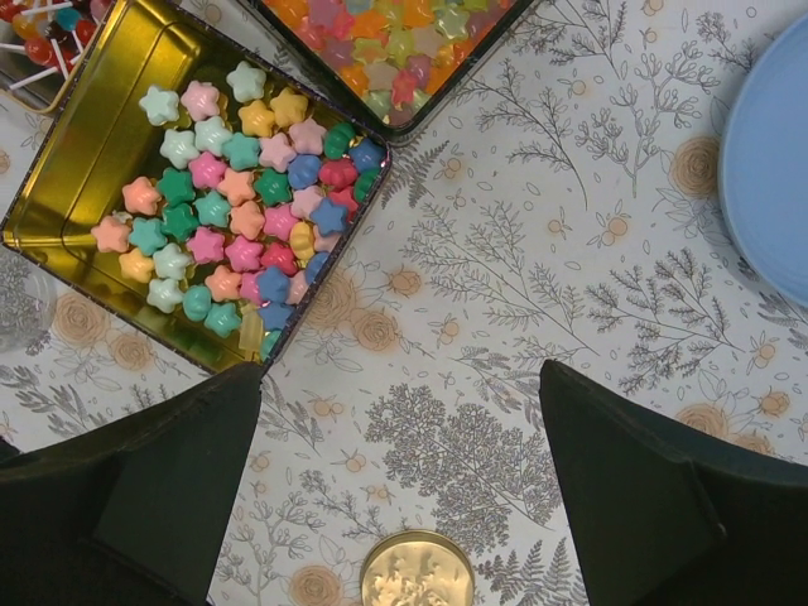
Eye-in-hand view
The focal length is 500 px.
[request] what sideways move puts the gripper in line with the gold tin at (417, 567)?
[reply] 1.1 cm right
